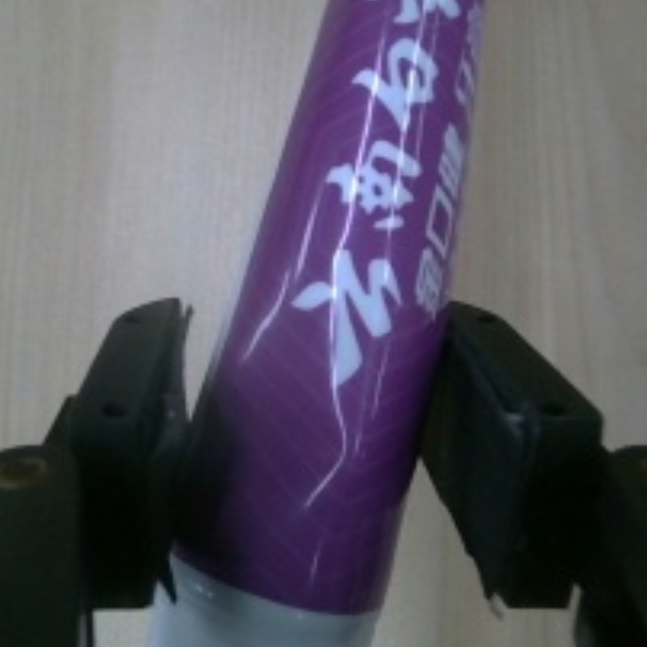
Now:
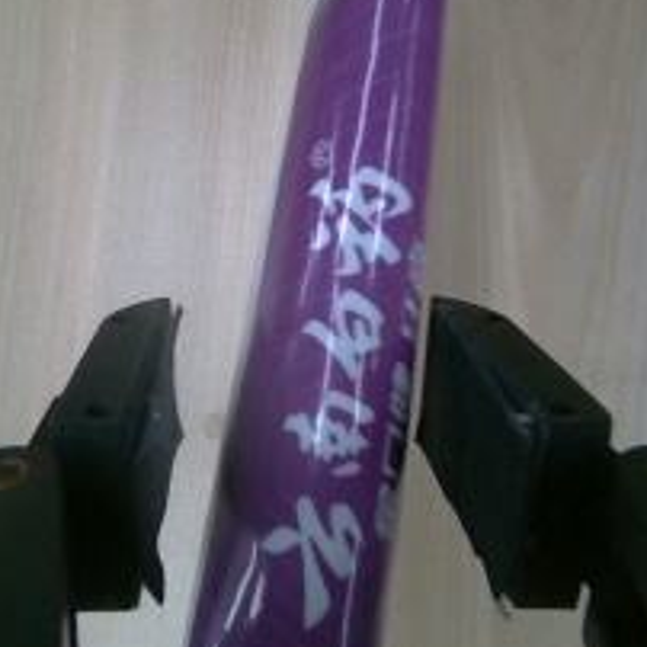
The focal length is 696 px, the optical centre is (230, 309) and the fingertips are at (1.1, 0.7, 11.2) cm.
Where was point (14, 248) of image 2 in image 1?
[26, 227]
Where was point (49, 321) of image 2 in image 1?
[66, 305]
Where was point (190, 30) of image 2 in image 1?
out of view
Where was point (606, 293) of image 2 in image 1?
out of view
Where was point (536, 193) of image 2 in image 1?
[612, 135]
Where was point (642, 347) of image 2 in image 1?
out of view
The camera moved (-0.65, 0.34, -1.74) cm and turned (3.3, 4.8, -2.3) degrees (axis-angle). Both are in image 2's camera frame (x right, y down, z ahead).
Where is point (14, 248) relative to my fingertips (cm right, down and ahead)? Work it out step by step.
Same point in image 1: (26, 227)
Lens distortion: small
Without the rotation = (26, 227) rotated by (-3.3, -4.8, 2.3) degrees = (-35, 256)
Parallax in x = -35 - 14 = -49 px
Pixels from centre = -35 - 230 = -265 px
Depth = (focal length * move right - pixels from centre * move ahead) / parallax = (696 * (-0.65) - (-265) * (-1.74)) / (-49) = (-452.4 - 461.1) / (-49) = -913.5 / (-49) = 18.6 cm
Right of the camera = (x - centre x) * depth / focal length = (14 - 230) * 18.6 / 696 = -5.8 cm
Down from the camera = (y - centre y) * depth / focal length = (248 - 309) * 18.6 / 696 = -1.6 cm
Offset = (right, down, depth) - fingertips = (-5.8, -1.6, 18.6) - (1.1, 0.7, 11.2) = (-6.9, -2.3, 7.4) cm
Between the fingers? no
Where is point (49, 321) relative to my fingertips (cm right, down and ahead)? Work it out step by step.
Same point in image 1: (66, 305)
Lens distortion: small
Without the rotation = (66, 305) rotated by (-3.3, -4.8, 2.3) degrees = (2, 338)
Parallax in x = 2 - 49 = -47 px
Pixels from centre = 2 - 230 = -228 px
Depth = (focal length * move right - pixels from centre * move ahead) / parallax = (696 * (-0.65) - (-228) * (-1.74)) / (-47) = (-452.4 - 396.72) / (-47) = -849.12 / (-47) = 18.1 cm
Right of the camera = (x - centre x) * depth / focal length = (49 - 230) * 18.1 / 696 = -4.7 cm
Down from the camera = (y - centre y) * depth / focal length = (321 - 309) * 18.1 / 696 = 0.3 cm
Offset = (right, down, depth) - fingertips = (-4.7, 0.3, 18.1) - (1.1, 0.7, 11.2) = (-5.8, -0.4, 6.9) cm
Between the fingers? no
